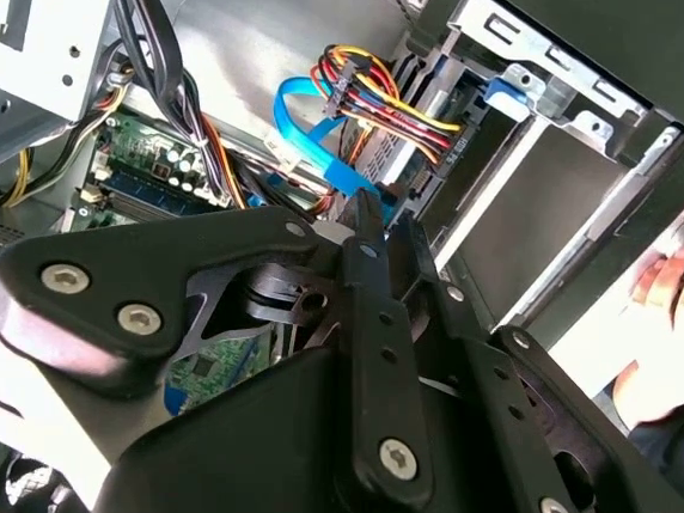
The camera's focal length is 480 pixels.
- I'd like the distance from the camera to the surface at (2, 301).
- approx. 68 mm
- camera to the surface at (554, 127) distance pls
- approx. 275 mm
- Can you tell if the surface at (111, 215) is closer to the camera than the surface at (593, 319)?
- yes
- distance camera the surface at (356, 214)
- approx. 151 mm
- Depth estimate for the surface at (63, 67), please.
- approx. 158 mm
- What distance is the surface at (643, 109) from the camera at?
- approx. 167 mm
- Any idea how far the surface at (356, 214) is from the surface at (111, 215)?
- approx. 259 mm
